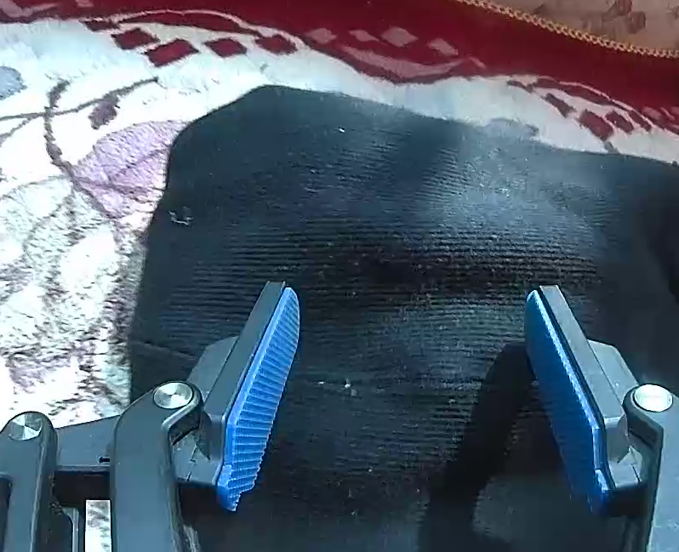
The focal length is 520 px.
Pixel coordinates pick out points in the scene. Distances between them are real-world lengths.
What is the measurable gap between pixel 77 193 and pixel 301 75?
143 millimetres

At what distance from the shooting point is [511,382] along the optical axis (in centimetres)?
12.3

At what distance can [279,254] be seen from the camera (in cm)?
13.5

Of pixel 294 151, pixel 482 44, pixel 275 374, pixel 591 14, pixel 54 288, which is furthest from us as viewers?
pixel 591 14

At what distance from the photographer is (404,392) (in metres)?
0.12

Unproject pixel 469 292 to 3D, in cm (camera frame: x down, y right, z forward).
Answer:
(0.5, 3.3, 13.1)

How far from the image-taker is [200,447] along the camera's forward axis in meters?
0.08

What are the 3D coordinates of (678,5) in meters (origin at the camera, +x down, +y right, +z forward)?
(-0.251, 0.327, 0.375)

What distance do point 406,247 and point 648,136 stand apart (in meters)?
0.30

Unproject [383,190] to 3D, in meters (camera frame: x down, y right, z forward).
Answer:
(-0.023, 0.012, 0.141)

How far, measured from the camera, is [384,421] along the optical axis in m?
0.12

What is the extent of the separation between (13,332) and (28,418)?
10.4 centimetres

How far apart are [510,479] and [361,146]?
0.10 m

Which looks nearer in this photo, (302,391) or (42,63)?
(302,391)

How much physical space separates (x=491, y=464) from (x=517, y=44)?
13.55 inches

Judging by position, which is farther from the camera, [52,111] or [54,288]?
[52,111]

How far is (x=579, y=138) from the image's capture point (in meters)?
0.29

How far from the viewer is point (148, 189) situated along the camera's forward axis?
206 mm

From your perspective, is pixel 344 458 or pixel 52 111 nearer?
pixel 344 458

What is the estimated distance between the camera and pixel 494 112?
0.921 feet

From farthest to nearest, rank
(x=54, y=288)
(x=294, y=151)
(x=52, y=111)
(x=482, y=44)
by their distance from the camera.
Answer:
(x=482, y=44) > (x=52, y=111) > (x=54, y=288) > (x=294, y=151)

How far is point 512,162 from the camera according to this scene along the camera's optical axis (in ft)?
0.51

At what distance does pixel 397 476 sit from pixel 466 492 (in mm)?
17
